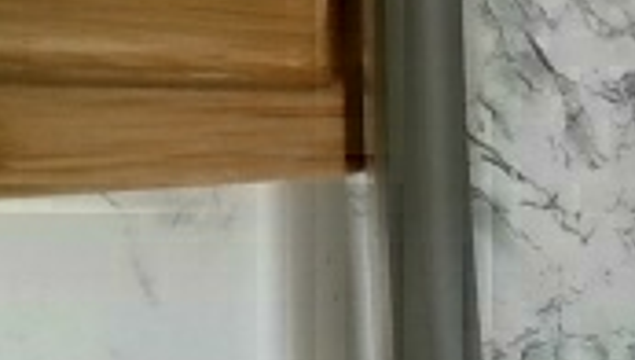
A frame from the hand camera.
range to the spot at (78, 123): 15 cm.
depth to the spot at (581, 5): 27 cm.
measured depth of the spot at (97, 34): 16 cm.
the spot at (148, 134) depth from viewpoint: 16 cm.
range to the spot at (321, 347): 21 cm.
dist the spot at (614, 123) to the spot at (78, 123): 16 cm.
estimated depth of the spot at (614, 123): 28 cm.
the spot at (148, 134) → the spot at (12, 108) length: 2 cm.
